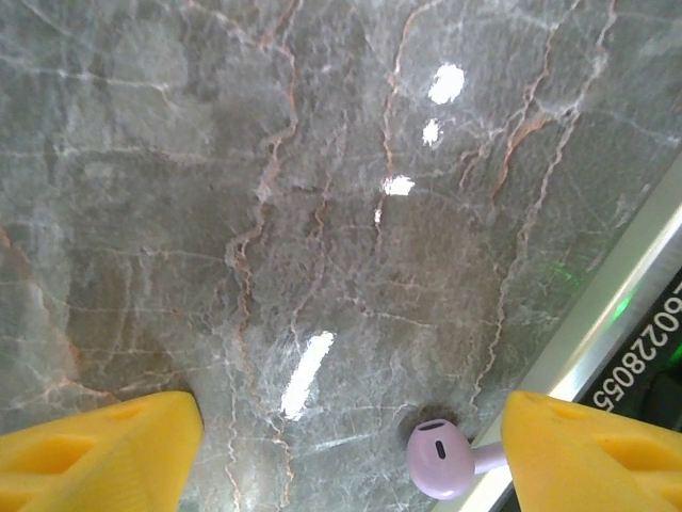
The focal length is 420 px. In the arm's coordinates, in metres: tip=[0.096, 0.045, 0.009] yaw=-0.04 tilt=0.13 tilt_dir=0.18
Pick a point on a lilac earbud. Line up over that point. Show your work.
Lilac earbud: at (440, 460)
Going straight down, the gripper lands at: (346, 406)
Offset right in the picture ≈ 0.021 m
Offset up in the picture ≈ -0.012 m
Picture right, in the arm's axes = (cos(yaw), sin(yaw)) = (cos(-0.04), sin(-0.04)) = (0.999, -0.040)
Picture up, in the arm's axes = (-sin(yaw), cos(yaw)) = (0.040, 0.999)
Move = offset right × picture right + offset up × picture up = 0.021 × (0.999, -0.040) + (-0.012) × (0.040, 0.999) = (0.020, -0.013) m
Target = tip + move = (0.096, 0.045) + (0.020, -0.013) = (0.116, 0.032) m
Length of the move = √(0.020² + (-0.013)²) = 0.024 m
Lined up before the move (within 0.02 m)? 0.024 ≥ 0.02, so no
